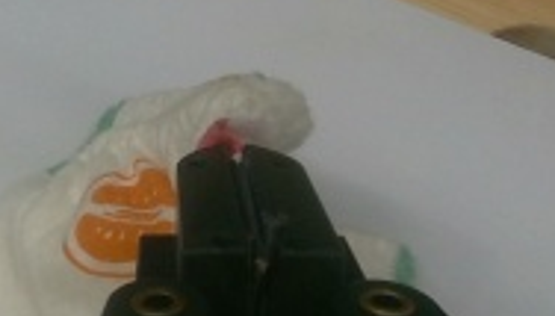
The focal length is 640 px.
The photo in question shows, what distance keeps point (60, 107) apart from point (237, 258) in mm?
149

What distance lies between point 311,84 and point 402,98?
0.031 meters

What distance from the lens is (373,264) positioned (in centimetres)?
19.0

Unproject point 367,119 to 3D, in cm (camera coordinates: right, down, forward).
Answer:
(2.9, -1.3, 22.1)

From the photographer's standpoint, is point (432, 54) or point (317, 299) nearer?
point (317, 299)

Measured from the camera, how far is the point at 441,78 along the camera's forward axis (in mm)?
235

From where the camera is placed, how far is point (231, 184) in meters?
0.094

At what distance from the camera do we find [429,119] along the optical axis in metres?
0.224

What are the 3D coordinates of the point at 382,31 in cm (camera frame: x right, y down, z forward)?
(3.7, -4.6, 24.4)

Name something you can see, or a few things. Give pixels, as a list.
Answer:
- cloth (19, 258)

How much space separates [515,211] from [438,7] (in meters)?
0.109

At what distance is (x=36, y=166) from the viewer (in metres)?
0.195

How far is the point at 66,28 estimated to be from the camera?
227mm

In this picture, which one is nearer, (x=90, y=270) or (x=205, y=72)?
(x=90, y=270)

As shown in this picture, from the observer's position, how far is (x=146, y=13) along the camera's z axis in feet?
0.771

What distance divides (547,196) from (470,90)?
44 millimetres

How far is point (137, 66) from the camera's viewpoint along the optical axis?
0.221 meters

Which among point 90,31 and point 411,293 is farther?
point 90,31
